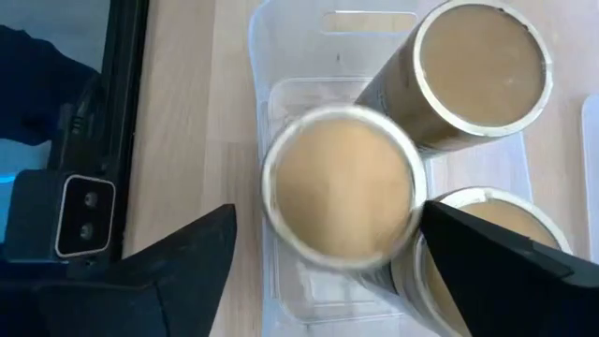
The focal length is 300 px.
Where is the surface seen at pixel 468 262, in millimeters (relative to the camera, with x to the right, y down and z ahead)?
(44, 24, 78)

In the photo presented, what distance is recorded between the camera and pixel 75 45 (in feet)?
0.713

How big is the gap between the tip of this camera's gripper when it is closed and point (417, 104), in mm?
60

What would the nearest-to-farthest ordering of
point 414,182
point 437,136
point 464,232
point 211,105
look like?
point 464,232
point 414,182
point 437,136
point 211,105

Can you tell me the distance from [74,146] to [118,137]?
3.8 centimetres

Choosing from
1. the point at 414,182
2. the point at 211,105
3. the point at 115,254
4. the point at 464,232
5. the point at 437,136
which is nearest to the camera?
the point at 464,232

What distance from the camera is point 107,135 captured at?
200 mm

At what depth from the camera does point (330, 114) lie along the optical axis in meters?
0.105

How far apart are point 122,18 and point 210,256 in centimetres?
22.9

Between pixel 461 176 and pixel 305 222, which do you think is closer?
pixel 305 222

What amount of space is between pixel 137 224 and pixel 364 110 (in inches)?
6.87

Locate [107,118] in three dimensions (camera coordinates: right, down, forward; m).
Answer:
(-0.130, -0.034, 0.204)

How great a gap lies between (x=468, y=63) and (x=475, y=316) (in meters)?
0.090

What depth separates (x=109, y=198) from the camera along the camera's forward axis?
0.180m

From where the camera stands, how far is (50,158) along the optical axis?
159 millimetres

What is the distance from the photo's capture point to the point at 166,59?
0.738ft

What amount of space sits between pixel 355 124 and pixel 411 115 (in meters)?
0.038

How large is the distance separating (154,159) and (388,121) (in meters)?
0.170

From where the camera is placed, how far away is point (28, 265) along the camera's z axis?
14.3cm

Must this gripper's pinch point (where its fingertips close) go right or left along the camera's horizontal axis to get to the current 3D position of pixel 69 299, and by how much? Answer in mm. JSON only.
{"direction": "left", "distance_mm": 38}

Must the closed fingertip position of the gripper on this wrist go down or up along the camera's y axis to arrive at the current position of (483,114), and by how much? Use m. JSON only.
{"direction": "up", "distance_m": 0.039}

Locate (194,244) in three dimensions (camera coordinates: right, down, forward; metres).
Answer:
(-0.025, 0.018, 0.071)

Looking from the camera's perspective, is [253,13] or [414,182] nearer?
[414,182]

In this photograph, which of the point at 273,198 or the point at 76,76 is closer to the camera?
the point at 273,198

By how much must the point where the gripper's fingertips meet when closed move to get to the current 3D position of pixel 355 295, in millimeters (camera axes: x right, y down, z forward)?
(29, 70, 102)

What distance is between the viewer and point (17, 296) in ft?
0.109

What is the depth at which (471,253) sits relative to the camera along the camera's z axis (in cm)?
7.8
